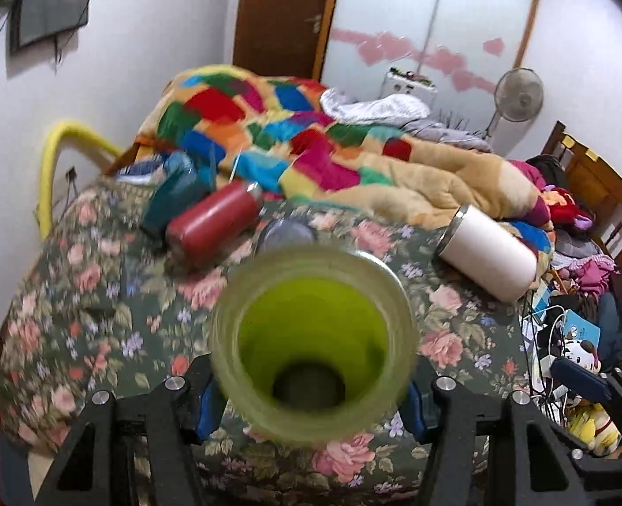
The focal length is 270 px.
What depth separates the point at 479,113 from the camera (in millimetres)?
1680

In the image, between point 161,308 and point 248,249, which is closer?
point 161,308

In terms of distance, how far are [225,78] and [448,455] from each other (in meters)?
0.95

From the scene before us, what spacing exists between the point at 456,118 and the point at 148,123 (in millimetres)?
2117

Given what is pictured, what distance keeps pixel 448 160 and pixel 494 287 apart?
0.49 metres

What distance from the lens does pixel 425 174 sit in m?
0.64

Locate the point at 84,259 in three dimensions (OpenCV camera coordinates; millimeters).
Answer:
(-356, 6, 316)

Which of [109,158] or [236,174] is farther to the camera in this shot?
[109,158]

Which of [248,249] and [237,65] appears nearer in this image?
[248,249]

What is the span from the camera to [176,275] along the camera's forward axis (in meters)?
0.28

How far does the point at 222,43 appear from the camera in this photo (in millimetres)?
1954

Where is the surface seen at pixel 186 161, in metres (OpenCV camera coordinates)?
(-0.287, -0.213, 0.558)

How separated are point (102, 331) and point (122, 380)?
114mm

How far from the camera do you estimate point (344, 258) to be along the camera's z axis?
0.08 m

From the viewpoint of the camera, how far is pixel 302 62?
214.7 centimetres

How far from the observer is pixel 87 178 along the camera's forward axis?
3.227 ft

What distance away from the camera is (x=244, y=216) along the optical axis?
30.9cm

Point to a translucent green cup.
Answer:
(315, 351)
